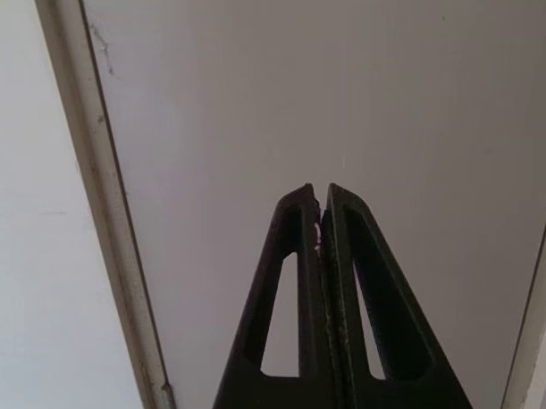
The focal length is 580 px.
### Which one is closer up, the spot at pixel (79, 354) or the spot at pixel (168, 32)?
the spot at pixel (168, 32)

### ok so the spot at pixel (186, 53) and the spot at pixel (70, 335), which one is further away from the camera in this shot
the spot at pixel (70, 335)

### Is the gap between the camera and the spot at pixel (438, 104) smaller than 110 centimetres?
yes

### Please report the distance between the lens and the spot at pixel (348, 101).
around 63.0 centimetres

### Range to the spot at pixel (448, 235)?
around 71.3 centimetres

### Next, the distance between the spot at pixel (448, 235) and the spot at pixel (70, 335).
around 52.0 centimetres

